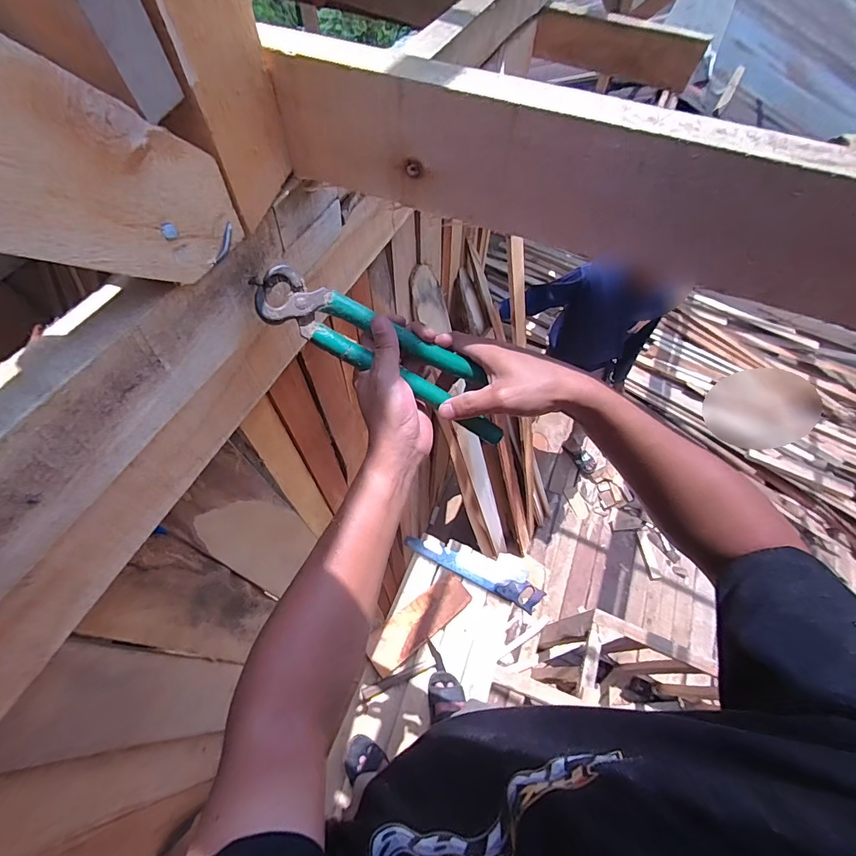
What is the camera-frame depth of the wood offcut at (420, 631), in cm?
134.9
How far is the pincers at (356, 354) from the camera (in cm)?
37.3
